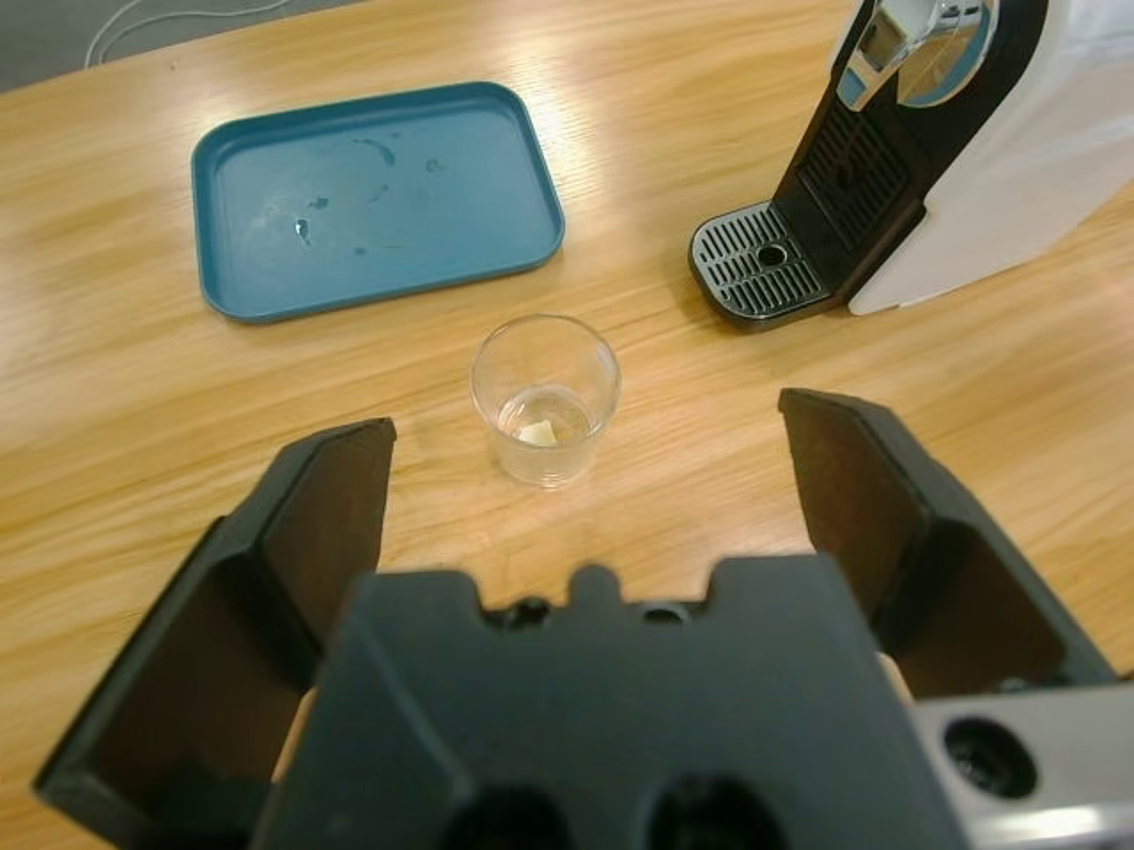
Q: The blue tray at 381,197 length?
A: 24.3 cm.
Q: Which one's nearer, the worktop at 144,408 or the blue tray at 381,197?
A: The worktop.
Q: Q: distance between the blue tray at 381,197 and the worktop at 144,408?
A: 20.6 cm.
